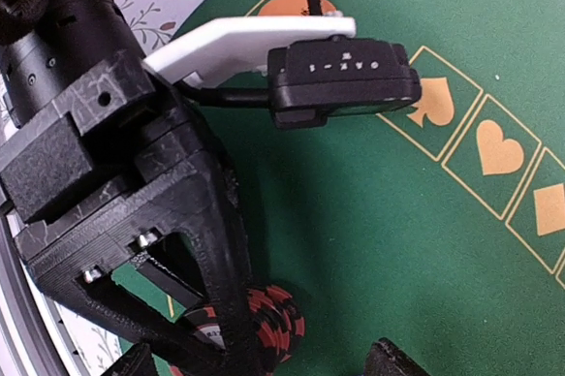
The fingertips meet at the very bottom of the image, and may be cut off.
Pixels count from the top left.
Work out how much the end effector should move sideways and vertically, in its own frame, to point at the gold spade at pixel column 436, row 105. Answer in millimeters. It's 92 mm right and 64 mm up in the gripper's frame.
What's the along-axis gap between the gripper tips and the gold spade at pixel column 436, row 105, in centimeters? 9 cm or so.
